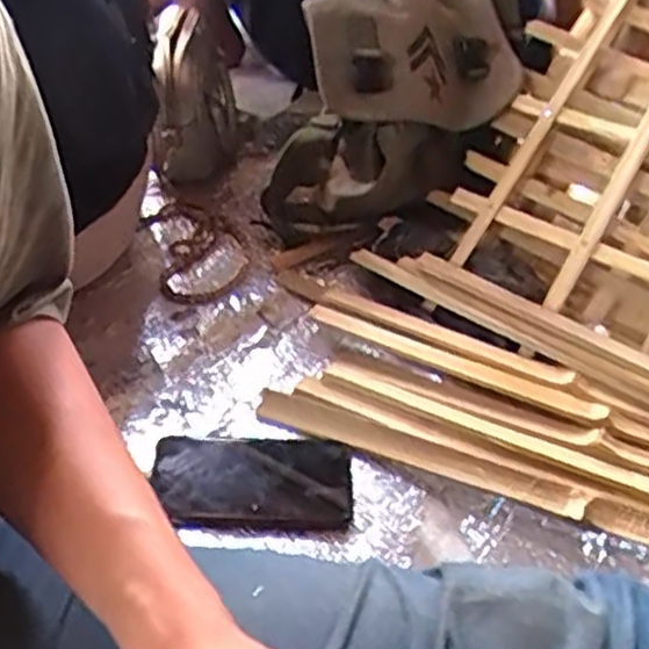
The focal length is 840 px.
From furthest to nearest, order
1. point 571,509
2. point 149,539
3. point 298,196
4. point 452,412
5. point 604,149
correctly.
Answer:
1. point 298,196
2. point 604,149
3. point 452,412
4. point 571,509
5. point 149,539

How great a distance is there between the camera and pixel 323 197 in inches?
36.99

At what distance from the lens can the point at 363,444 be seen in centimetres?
70.2

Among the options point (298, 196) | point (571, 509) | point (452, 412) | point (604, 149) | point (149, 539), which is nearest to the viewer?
point (149, 539)

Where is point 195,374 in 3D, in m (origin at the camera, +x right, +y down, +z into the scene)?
(-0.115, 0.045, 0.745)

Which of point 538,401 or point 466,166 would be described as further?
point 466,166

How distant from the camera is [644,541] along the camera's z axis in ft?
2.112

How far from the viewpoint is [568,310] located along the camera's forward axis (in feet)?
2.658

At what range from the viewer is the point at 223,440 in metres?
0.699

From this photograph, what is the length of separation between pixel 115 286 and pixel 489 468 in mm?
396

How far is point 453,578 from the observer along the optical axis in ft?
1.557

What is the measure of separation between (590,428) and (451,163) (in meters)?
0.337

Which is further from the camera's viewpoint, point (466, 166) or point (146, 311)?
point (466, 166)

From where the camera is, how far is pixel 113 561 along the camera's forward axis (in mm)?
352

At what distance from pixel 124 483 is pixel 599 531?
1.364 feet

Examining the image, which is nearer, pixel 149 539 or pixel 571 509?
pixel 149 539

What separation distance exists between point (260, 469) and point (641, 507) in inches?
11.80

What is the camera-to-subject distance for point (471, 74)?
2.982 ft

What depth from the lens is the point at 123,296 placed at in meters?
0.807

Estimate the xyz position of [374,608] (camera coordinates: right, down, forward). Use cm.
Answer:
(2.7, 15.3, 45.0)

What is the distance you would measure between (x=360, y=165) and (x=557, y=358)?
0.979 ft

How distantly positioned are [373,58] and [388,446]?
38.3cm

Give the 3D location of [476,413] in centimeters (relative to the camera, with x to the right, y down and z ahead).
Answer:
(13.3, 7.8, 73.6)
